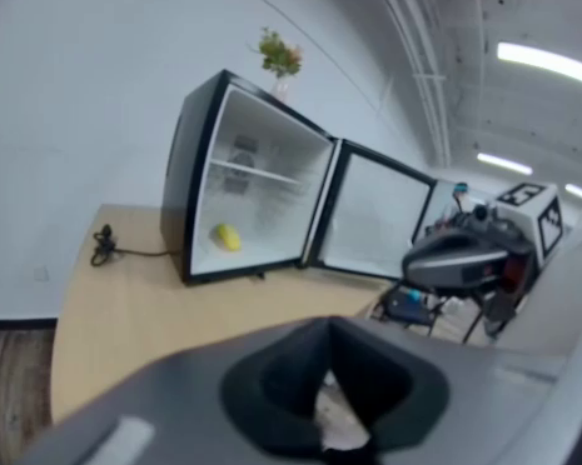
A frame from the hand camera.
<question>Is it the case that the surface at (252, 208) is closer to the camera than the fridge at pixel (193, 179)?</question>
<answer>no</answer>
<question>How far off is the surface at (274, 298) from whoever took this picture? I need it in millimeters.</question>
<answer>501 millimeters</answer>
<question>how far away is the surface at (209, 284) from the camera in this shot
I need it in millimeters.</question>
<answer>480 millimeters</answer>
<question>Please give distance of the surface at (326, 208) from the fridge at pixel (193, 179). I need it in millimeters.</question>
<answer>390 millimeters</answer>
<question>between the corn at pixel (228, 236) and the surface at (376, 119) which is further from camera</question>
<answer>the surface at (376, 119)</answer>
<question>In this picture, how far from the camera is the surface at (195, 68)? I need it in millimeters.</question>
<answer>742 millimeters</answer>
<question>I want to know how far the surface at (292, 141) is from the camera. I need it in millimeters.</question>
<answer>652 millimeters</answer>
